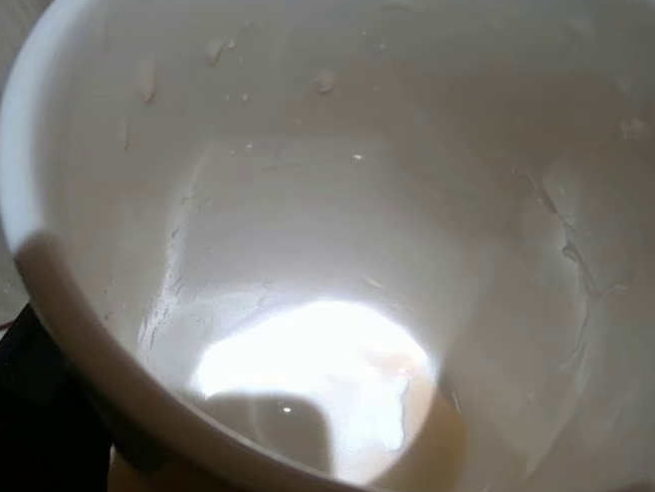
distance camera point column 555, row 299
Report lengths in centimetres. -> 13.3
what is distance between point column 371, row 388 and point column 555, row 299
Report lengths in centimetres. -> 5.5
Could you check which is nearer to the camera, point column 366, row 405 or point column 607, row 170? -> point column 607, row 170
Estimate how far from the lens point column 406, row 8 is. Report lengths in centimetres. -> 11.8
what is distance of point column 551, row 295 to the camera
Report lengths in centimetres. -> 13.4
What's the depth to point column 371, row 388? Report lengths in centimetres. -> 16.7
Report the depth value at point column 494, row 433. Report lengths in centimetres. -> 14.8
